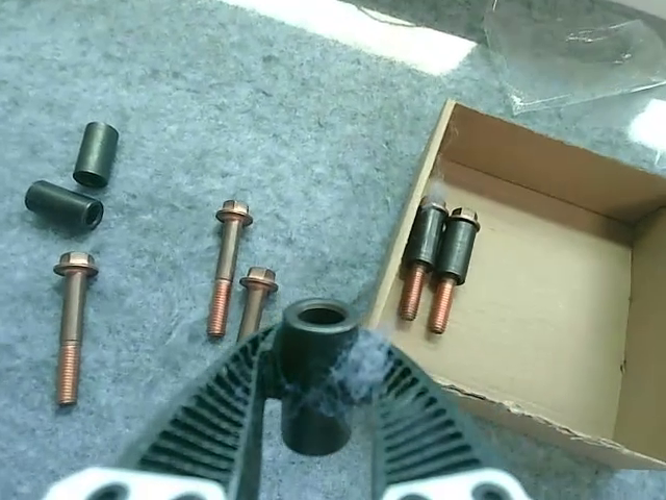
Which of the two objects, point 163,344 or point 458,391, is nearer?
point 458,391

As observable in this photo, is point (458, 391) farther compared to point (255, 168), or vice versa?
point (255, 168)

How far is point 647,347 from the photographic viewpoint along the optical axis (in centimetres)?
25.1

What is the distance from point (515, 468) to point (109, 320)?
0.219 metres

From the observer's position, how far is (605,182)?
0.280 m

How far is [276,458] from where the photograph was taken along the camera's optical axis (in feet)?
0.741

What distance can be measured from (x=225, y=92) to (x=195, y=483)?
0.918 ft

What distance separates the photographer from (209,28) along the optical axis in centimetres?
33.1

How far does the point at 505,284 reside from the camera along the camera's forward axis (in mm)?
277

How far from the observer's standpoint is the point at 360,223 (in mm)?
283

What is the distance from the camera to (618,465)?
23.1cm

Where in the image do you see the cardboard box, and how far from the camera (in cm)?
[527,156], 28.3 cm

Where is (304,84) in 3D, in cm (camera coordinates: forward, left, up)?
(32.1, 2.8, 11.3)

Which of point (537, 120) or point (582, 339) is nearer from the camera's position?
point (582, 339)

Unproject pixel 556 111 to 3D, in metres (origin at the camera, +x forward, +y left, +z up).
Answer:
(0.338, -0.152, 0.100)

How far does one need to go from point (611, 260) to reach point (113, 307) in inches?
11.40

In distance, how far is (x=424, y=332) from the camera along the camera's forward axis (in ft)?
0.849

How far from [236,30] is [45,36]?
125 mm
